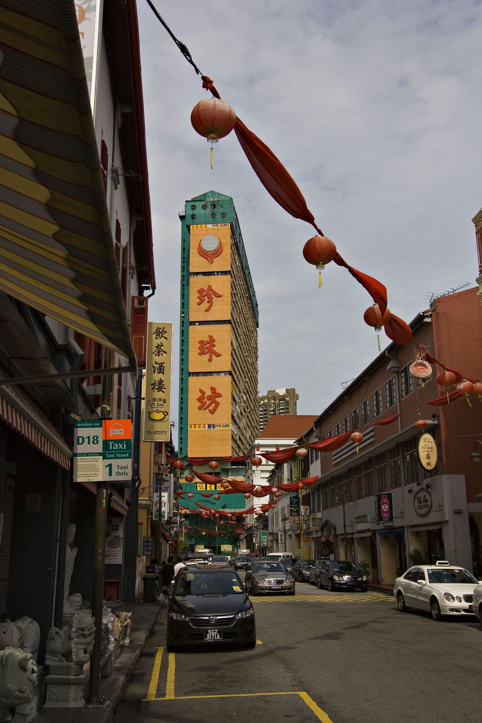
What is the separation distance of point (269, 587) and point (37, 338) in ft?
80.9

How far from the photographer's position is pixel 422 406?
31031 millimetres

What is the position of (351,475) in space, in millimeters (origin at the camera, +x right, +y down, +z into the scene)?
(8136, 8383, 47031)

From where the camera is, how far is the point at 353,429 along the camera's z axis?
45812mm

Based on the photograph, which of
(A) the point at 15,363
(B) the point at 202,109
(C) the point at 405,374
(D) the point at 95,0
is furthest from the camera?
(C) the point at 405,374

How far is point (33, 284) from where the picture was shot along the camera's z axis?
460 cm

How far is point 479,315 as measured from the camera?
30516mm

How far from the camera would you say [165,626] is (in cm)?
1803

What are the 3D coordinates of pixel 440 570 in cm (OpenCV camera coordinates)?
(597, 626, 1912)

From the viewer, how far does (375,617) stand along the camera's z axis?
1903cm

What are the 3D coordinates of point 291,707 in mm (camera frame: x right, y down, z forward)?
(632, 4302, 7938)

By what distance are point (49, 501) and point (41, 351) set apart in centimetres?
266

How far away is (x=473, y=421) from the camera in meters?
29.2

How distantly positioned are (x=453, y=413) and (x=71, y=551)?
21213mm

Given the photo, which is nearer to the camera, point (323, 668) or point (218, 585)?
point (323, 668)

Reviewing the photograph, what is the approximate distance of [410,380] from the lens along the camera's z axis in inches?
1330

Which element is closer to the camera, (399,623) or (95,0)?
(95,0)

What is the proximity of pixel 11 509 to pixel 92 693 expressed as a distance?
2.78m

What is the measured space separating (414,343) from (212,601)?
77.1 ft

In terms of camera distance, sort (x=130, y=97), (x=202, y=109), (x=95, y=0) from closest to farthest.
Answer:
(x=202, y=109) < (x=95, y=0) < (x=130, y=97)

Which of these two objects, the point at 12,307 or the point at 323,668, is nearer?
the point at 12,307

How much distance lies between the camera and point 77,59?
2674 millimetres

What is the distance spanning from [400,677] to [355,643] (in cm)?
393
